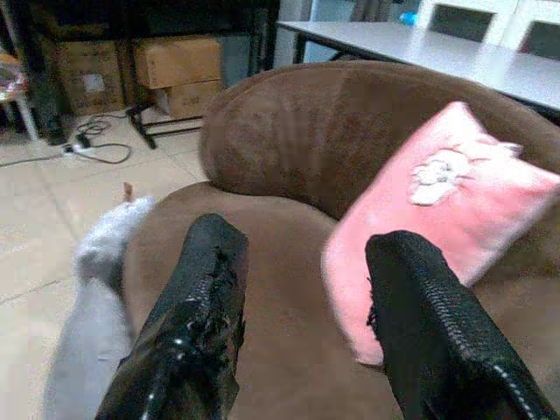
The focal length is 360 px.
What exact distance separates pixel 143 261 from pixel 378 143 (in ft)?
1.793

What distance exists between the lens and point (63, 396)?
1.648 ft

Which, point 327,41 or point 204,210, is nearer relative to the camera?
point 204,210

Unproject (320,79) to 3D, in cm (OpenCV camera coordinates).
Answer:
(9.2, -31.0, 86.2)

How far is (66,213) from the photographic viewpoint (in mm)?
1394

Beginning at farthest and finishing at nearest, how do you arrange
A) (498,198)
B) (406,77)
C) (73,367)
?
(406,77)
(73,367)
(498,198)

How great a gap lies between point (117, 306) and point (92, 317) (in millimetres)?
52

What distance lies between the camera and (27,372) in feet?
2.983

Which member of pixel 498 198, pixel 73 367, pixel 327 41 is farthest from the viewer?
pixel 327 41

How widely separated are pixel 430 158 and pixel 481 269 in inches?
6.52

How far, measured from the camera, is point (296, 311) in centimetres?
62.1

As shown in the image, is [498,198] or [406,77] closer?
[498,198]

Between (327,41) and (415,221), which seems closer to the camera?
(415,221)

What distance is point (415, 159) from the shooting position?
1.800 feet

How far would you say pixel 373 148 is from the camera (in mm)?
789

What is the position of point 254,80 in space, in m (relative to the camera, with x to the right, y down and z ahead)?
(-0.071, -0.316, 0.884)

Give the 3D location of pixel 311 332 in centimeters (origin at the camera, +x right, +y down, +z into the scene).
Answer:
(4.7, 20.7, 59.2)

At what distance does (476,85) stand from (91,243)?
872mm

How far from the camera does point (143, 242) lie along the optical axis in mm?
742

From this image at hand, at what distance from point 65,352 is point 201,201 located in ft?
1.365

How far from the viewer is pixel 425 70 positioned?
2.633 feet

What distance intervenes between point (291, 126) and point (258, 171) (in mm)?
142

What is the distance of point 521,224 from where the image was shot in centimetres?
41.5
